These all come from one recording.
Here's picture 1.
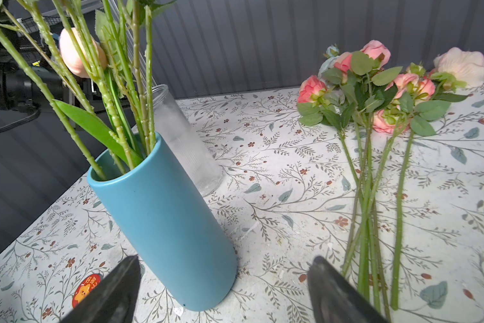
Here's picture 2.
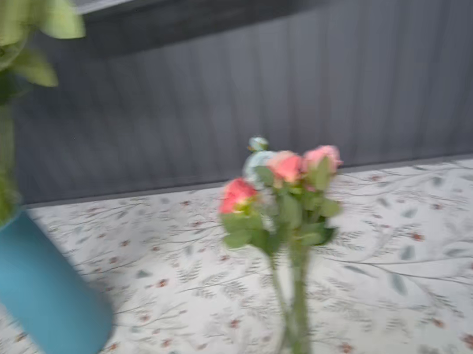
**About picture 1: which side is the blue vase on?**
left

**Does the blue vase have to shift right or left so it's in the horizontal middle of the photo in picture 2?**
right

